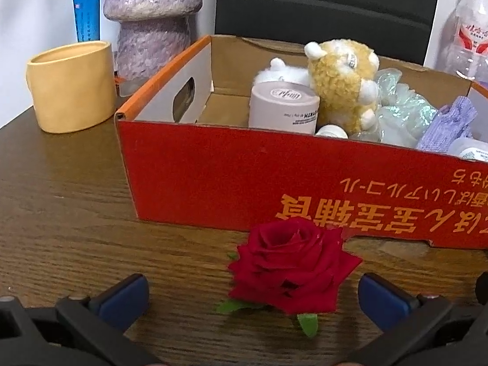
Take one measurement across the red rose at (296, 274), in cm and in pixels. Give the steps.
Physical size ≈ 5.0 cm
Edge pixels: (236, 257), (340, 287)
Size in pixels = sqrt((340 - 236)^2 + (287 - 257)^2) = 108 px
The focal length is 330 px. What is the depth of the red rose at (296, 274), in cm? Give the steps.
Depth = focal length * physical size / size in pixels = 330 * 5.0 / 108 = 15.3 cm
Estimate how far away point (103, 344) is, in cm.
6.7
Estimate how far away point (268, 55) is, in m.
0.34
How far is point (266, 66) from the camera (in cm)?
34.9
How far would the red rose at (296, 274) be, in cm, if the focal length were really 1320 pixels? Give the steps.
Depth = focal length * physical size / size in pixels = 1320 * 5.0 / 108 = 61.1 cm
